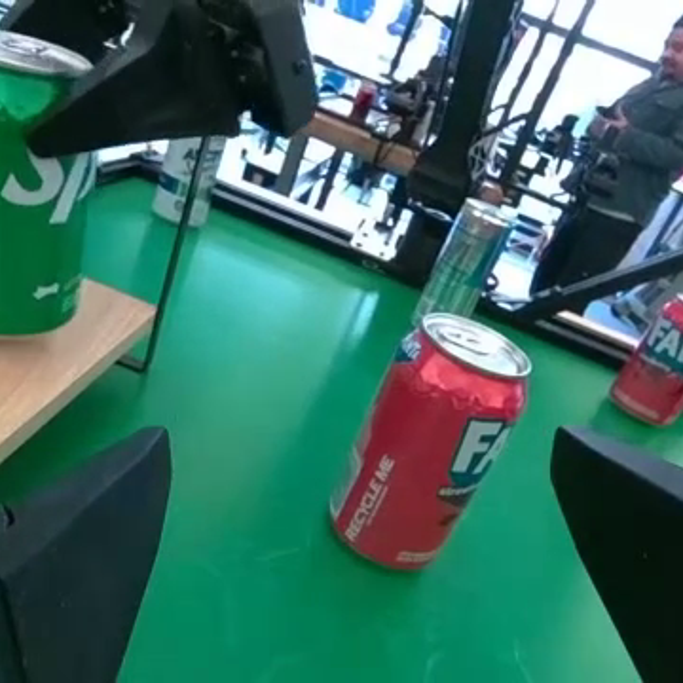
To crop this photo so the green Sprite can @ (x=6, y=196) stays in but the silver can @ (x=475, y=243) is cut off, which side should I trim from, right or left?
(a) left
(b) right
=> (b)
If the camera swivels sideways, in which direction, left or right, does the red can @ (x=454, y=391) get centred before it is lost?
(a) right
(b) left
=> (a)
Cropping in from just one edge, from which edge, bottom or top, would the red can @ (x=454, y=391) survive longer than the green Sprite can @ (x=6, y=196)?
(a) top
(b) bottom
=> (a)
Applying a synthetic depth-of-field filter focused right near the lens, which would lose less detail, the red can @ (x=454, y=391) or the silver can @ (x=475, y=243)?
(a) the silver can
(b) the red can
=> (b)
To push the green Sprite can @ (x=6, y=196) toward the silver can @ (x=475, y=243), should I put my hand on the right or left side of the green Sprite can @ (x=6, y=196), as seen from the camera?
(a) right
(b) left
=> (b)
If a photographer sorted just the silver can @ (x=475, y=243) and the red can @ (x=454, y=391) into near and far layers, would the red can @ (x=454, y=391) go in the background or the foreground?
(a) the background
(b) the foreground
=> (b)
